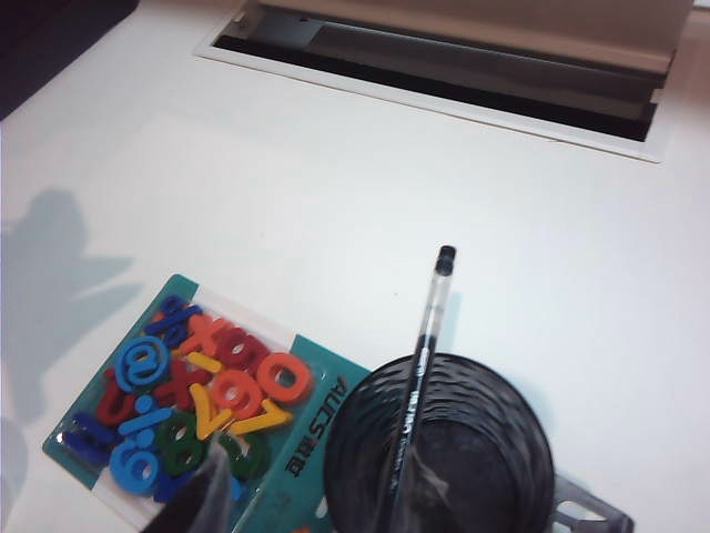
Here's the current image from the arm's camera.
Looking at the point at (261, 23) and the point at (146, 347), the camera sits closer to the point at (146, 347).
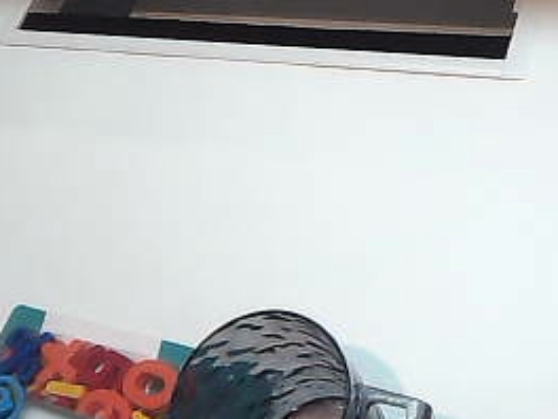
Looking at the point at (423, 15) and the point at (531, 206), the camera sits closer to the point at (531, 206).
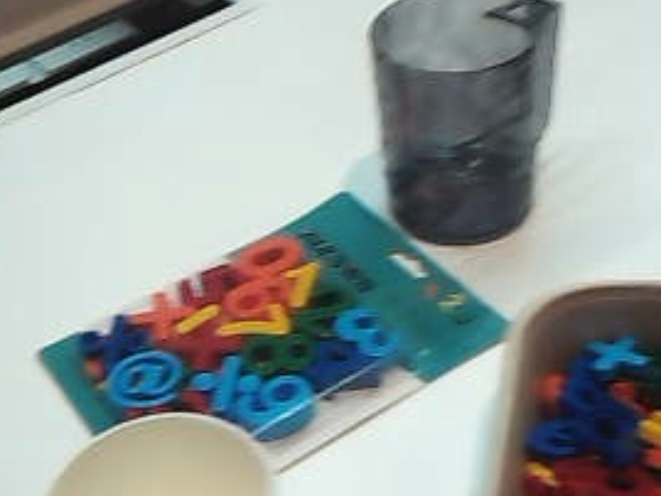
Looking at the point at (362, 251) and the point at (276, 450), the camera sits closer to the point at (276, 450).
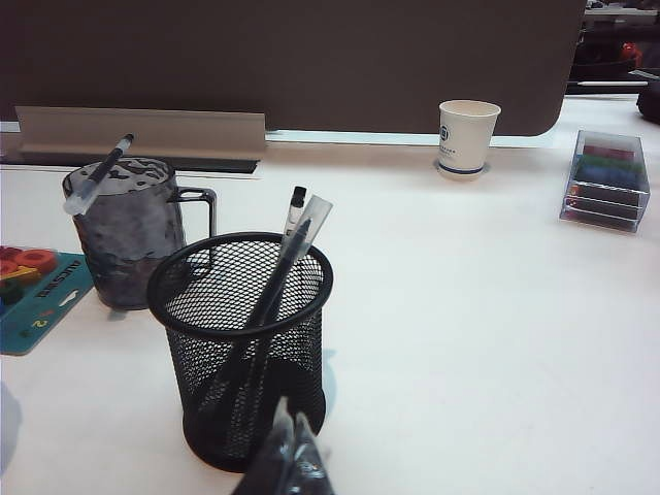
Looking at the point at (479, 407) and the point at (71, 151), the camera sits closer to the point at (479, 407).
